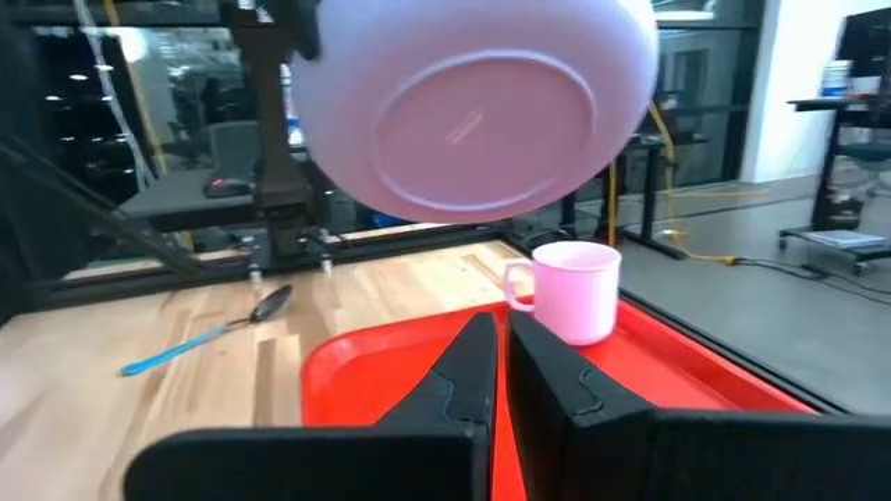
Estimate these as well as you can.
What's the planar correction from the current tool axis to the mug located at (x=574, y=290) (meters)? right: 0.109 and down: 0.140
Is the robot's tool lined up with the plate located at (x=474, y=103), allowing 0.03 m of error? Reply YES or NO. NO
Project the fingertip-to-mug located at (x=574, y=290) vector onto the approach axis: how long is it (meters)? 0.313
